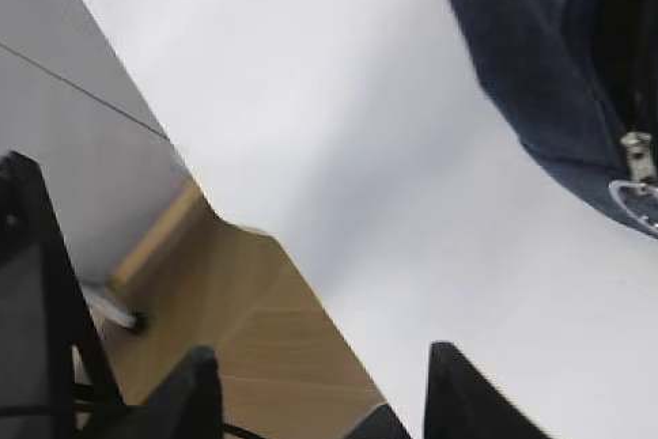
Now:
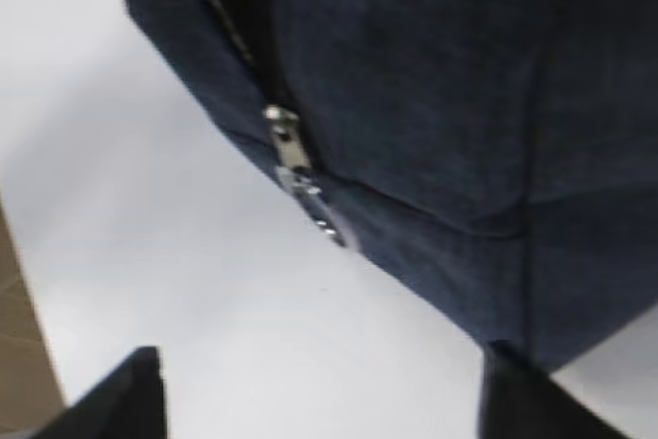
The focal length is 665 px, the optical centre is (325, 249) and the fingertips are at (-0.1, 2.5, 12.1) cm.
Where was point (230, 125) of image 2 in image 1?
[560, 155]
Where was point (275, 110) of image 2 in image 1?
[632, 135]
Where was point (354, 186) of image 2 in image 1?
out of view
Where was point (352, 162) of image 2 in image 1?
out of view
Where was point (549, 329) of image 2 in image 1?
out of view
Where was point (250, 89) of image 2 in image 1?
[605, 122]
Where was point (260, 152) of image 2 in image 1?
[591, 173]
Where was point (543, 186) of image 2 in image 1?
out of view
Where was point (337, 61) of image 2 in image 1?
out of view
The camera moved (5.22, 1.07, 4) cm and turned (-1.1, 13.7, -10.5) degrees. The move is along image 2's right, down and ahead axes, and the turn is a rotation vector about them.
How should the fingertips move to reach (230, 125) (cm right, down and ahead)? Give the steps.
Same point in image 1: (560, 155)
Lens distortion: small
Corrected for the turn = (560, 155) rotated by (1.1, -13.7, 10.5) degrees = (407, 176)
Shift in x = 407 − 230 = 177 px
Pixels from centre = 407 − 325 = 82 px
Depth = (focal length × move right − pixels from centre × move ahead) ÷ shift = (665 × 5.22 − 82 × 4) ÷ 177 = (3471.3 − 328) ÷ 177 = 3143.3 ÷ 177 = 17.8 cm
Right of the camera = (x − centre x) × depth ÷ focal length = (230 − 325) × 17.8 ÷ 665 = -2.5 cm
Down from the camera = (y − centre y) × depth ÷ focal length = (125 − 249) × 17.8 ÷ 665 = -3.3 cm
From the fingertips = (right, down, depth) − fingertips = (-2.5, -3.3, 17.8) − (-0.1, 2.5, 12.1) = (-2.4, -5.8, 5.7) cm
Would closing now pinch that exact spot? no
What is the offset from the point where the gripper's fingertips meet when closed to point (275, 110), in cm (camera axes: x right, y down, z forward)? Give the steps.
Same point in image 1: (632, 135)
Lens distortion: small
Corrected for the turn = (632, 135) rotated by (1.1, -13.7, 10.5) degrees = (472, 171)
Shift in x = 472 − 275 = 197 px
Pixels from centre = 472 − 325 = 147 px
Depth = (focal length × move right − pixels from centre × move ahead) ÷ shift = (665 × 5.22 − 147 × 4) ÷ 197 = (3471.3 − 588) ÷ 197 = 2883.3 ÷ 197 = 14.6 cm
Right of the camera = (x − centre x) × depth ÷ focal length = (275 − 325) × 14.6 ÷ 665 = -1.1 cm
Down from the camera = (y − centre y) × depth ÷ focal length = (110 − 249) × 14.6 ÷ 665 = -3.1 cm
From the fingertips = (right, down, depth) − fingertips = (-1.1, -3.1, 14.6) − (-0.1, 2.5, 12.1) = (-1.0, -5.6, 2.5) cm
Would closing now pinch that exact spot? no
